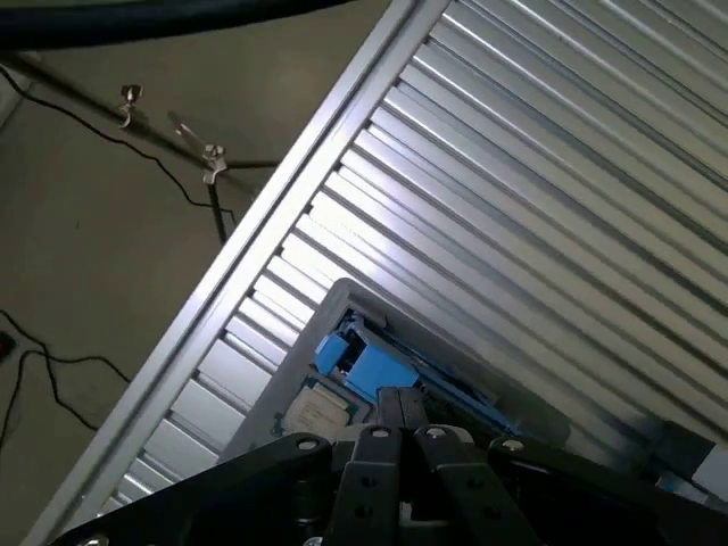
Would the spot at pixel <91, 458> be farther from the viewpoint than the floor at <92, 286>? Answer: No.
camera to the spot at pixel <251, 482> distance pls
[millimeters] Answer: 89 mm.
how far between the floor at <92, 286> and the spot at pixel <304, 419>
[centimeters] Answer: 117.9 cm.
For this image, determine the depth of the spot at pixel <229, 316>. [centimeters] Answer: 35.3 cm.
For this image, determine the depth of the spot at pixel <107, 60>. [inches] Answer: 49.8 in.
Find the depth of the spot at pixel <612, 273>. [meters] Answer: 0.345 m.
